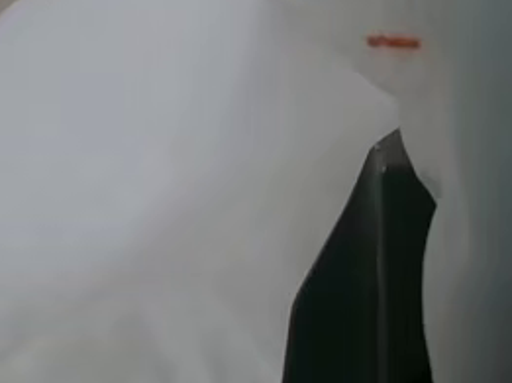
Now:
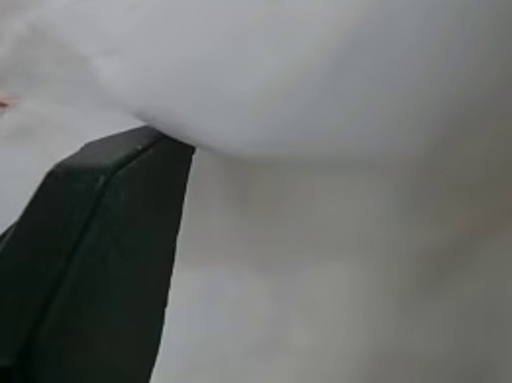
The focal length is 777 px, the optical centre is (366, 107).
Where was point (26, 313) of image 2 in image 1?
on the gripper
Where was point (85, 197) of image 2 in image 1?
on the gripper
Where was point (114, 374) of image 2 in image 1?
on the gripper
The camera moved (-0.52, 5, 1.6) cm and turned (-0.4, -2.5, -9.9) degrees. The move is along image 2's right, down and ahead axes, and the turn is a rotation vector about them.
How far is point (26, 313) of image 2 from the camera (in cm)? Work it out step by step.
Match in image 1: it moves with the camera, so can't triangulate
Estimated depth ≈ 6.2 cm
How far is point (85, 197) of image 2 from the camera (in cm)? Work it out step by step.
Match in image 1: it moves with the camera, so can't triangulate
Estimated depth ≈ 7.2 cm
